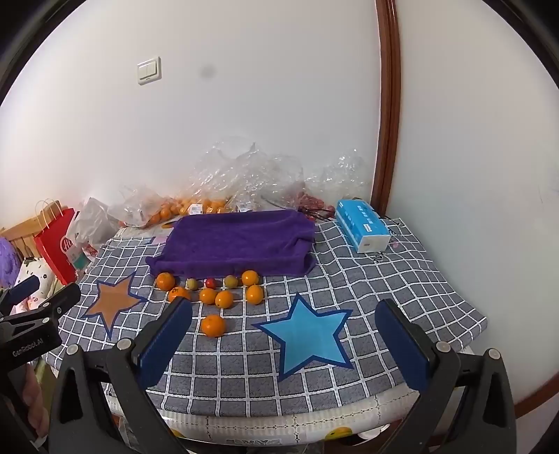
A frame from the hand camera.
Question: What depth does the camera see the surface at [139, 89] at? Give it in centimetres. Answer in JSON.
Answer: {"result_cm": 47.1}

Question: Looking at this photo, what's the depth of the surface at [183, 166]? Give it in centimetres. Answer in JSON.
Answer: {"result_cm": 65.5}

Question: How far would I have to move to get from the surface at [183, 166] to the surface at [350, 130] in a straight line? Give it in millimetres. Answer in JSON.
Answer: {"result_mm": 586}

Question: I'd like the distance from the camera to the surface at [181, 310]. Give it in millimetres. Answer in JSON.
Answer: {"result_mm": 97}

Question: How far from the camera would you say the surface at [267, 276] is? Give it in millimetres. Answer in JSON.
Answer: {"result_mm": 448}

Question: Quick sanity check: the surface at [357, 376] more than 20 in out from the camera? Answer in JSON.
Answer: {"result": false}

